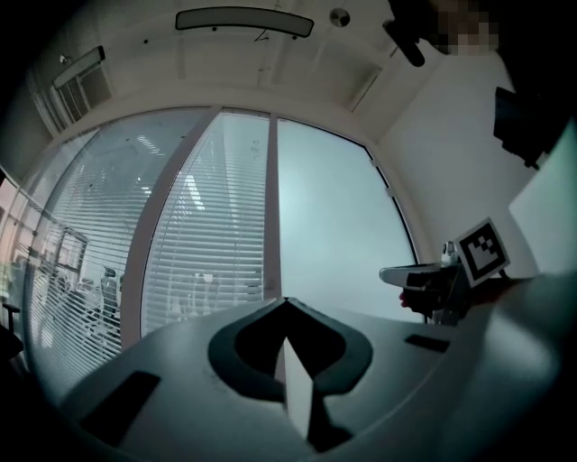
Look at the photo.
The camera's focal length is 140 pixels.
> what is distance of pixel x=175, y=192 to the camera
It's 429 mm away.
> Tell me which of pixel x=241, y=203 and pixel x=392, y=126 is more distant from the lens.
My answer is pixel x=392, y=126.
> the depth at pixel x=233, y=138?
That's 637 mm.
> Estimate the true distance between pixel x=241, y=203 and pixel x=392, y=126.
Straight line: 1704 mm.
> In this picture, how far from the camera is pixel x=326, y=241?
Approximately 543 mm.
